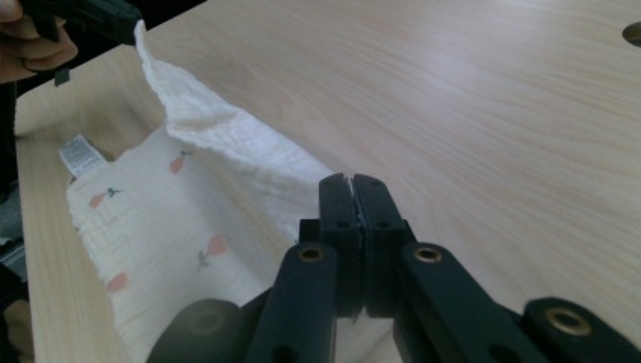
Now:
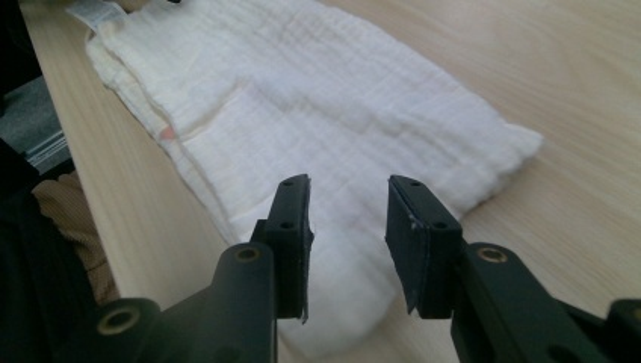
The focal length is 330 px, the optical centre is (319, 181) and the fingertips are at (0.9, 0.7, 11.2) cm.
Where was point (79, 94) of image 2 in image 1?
[50, 239]
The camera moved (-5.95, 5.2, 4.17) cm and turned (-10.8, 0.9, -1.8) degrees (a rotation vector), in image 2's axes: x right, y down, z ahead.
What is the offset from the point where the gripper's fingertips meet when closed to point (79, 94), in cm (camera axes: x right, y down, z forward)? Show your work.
In image 1: (50, 239)
Lens distortion: small
Without the rotation = (50, 239) rotated by (10.8, -0.9, 1.8) degrees = (44, 168)
Parallax in y = 168 - 94 = 74 px
Pixels from centre = 168 - 181 = -13 px
Depth = (focal length · move down - pixels from centre · move ahead) / parallax = (330 · 5.2 - (-13) · 4.17) / 74 = (1716 - (-54.21)) / 74 = 1770.21 / 74 = 23.9 cm
Right of the camera ≈ -17.6 cm
Down from the camera ≈ -6.3 cm
Offset = (right, down, depth) - fingertips = (-17.6, -6.3, 23.9) - (0.9, 0.7, 11.2) = (-18.5, -7.0, 12.7) cm
If I closed now, would that point be between the fingertips? no
